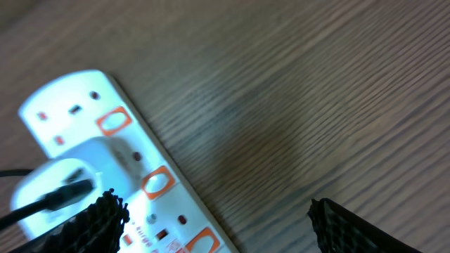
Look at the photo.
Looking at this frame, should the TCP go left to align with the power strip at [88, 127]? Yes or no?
Yes.
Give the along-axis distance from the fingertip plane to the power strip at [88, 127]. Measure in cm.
About 7.6 cm.
